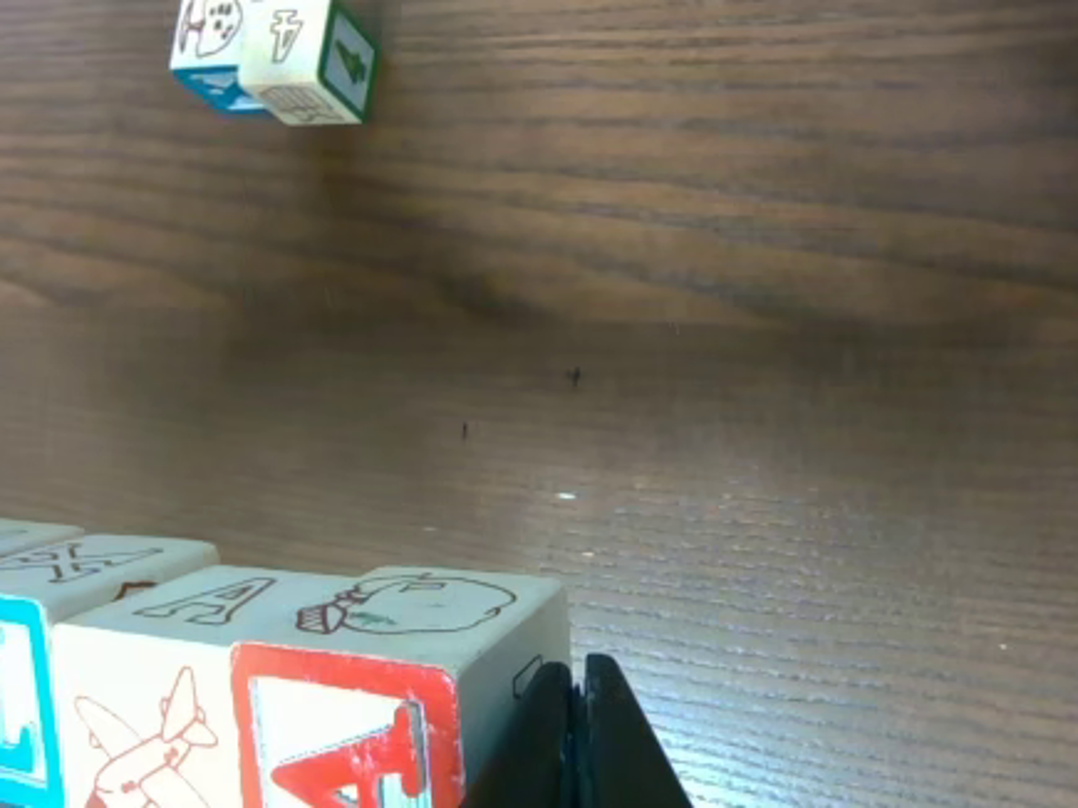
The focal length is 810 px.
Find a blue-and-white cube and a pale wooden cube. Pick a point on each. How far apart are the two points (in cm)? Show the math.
Blue-and-white cube: at (209, 28), depth ≈ 25.6 cm
Pale wooden cube: at (308, 53), depth ≈ 24.3 cm
Offset across the image ≈ 3.9 cm
Depth offset = 25.6 - 24.3 = 1.3 cm
Straight-line distance = √(offset across the image² + depth offset²) = √(3.9² + 1.3²) = 4.1 cm
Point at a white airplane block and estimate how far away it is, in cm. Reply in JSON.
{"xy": [149, 742], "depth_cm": 9.6}
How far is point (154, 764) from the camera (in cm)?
9.6
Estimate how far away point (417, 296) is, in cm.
25.5
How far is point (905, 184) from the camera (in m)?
0.21
